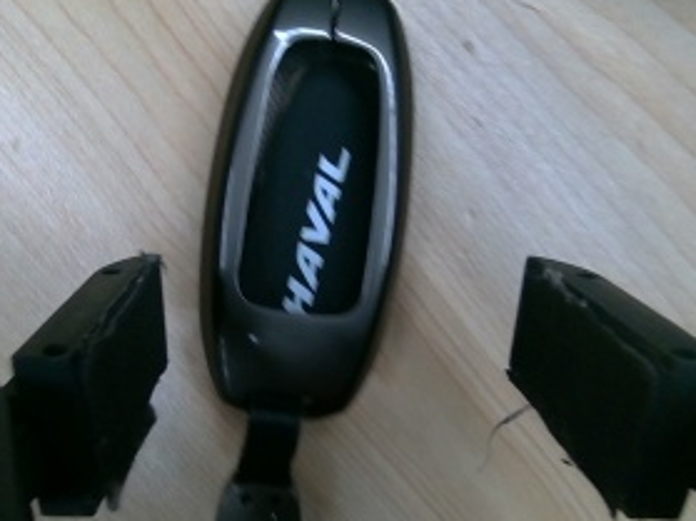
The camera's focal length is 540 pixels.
Query: Where along the depth axis is the HAVAL key fob at pixel <310, 198>, counting from the camera? [cm] Roughly is fine.
Result: 11 cm.
Query: What's the camera's distance to the point at <437, 8>? [cm] Roughly is fine.
Result: 12 cm.
Query: Quick check: how far is the HAVAL key fob at pixel <310, 198> from the point at <173, 497>? [cm] Roughly is fine.
Result: 8 cm.
Query: So how far away from us is the point at <510, 1> in this picture? [cm] Roughly is fine.
Result: 13 cm.
Query: What's the distance from my viewpoint to the point at <417, 53>? [cm] Roughly is fine.
Result: 12 cm.
Query: Please report the distance between the lens and the point at <78, 21>. [cm] Roughly is fine.
Result: 11 cm.
Query: What depth does the camera see the point at <173, 497> at? [cm] Roughly is fine.
Result: 13 cm.
